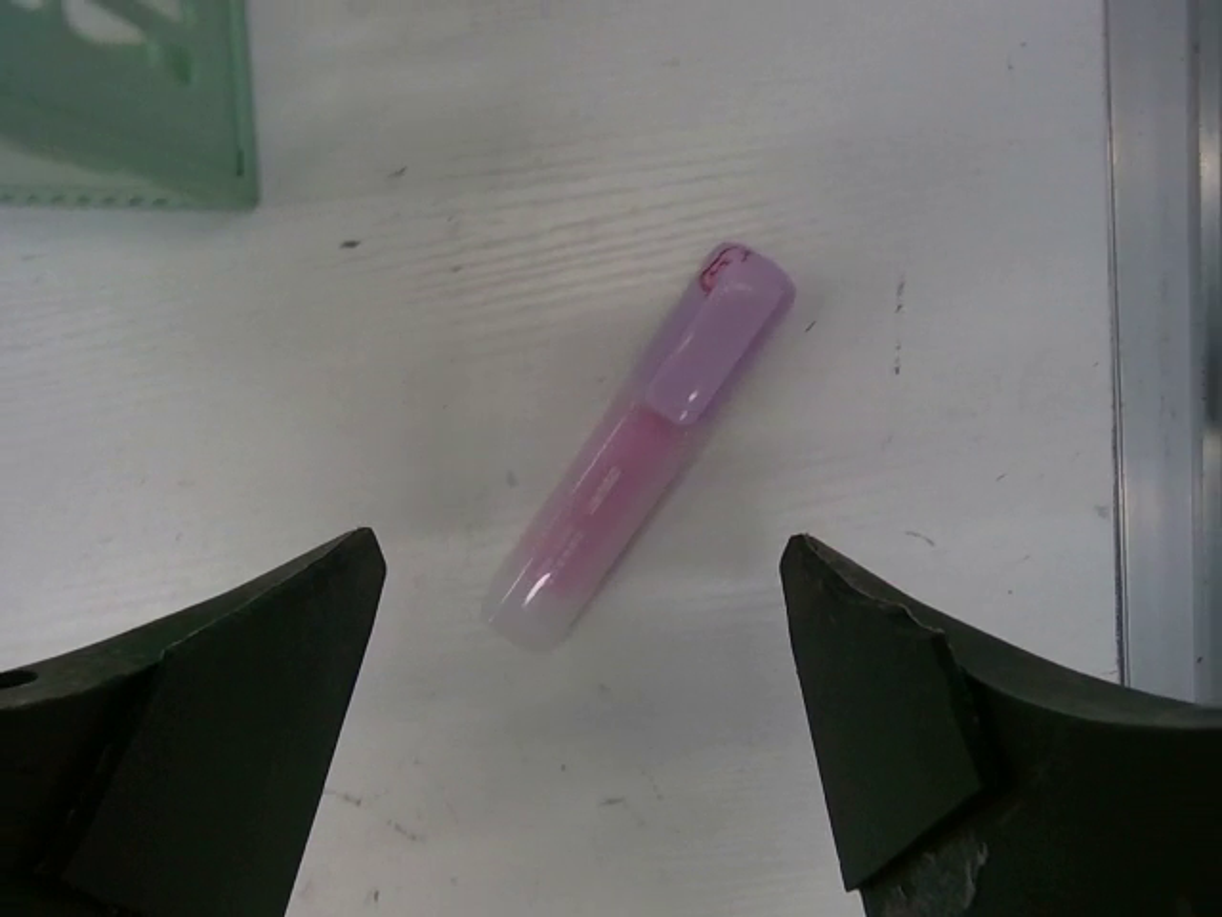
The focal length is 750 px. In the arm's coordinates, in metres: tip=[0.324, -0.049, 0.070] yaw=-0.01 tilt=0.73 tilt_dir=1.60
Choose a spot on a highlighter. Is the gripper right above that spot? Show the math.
Highlighter: at (640, 449)
Where the gripper would land: (594, 503)
Gap right in the picture: about 0.011 m
Gap up in the picture: about 0.015 m
Picture right, in the arm's axes = (cos(yaw), sin(yaw)) = (cos(-0.01), sin(-0.01)) = (1.000, -0.010)
Picture up, in the arm's axes = (-sin(yaw), cos(yaw)) = (0.010, 1.000)
Move = gap right * picture right + gap up * picture up = 0.011 * (1.000, -0.010) + 0.015 * (0.010, 1.000) = (0.011, 0.015) m
New position = tip + move = (0.324, -0.049) + (0.011, 0.015) = (0.335, -0.034) m
Length of the move = sqrt(0.011^2 + 0.015^2) = 0.019 m
Lined up (within 0.02 m)? 0.019 < 0.02, so yes
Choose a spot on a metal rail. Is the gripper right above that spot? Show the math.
Metal rail: at (1154, 344)
Where the gripper would land: (594, 503)
Gap right in the picture: about 0.148 m
Gap up in the picture: about 0.043 m
Picture right, in the arm's axes = (cos(yaw), sin(yaw)) = (cos(-0.01), sin(-0.01)) = (1.000, -0.010)
Picture up, in the arm's axes = (-sin(yaw), cos(yaw)) = (0.010, 1.000)
Move = gap right * picture right + gap up * picture up = 0.148 * (1.000, -0.010) + 0.043 * (0.010, 1.000) = (0.148, 0.042) m
New position = tip + move = (0.324, -0.049) + (0.148, 0.042) = (0.472, -0.007) m
Length of the move = sqrt(0.148^2 + 0.042^2) = 0.154 m
Lined up (within 0.02 m)? 0.154 >= 0.02, so no
